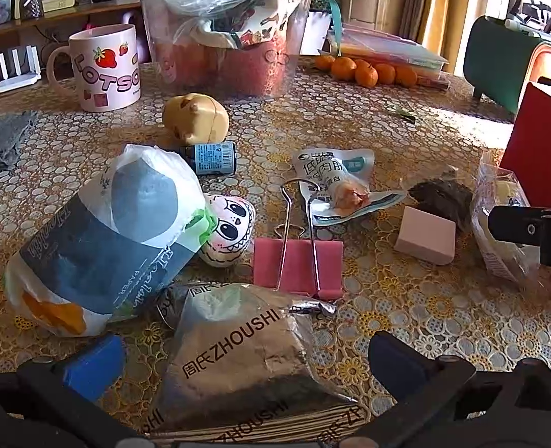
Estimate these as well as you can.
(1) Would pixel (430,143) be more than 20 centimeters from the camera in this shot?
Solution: yes
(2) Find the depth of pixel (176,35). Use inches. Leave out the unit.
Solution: 15.2
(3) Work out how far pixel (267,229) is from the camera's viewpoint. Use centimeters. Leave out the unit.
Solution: 25.9
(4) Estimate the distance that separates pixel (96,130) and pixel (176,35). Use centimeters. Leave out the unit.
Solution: 14.1
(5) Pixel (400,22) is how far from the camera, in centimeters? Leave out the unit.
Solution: 154.8
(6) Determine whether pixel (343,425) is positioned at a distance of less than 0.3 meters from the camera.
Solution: yes
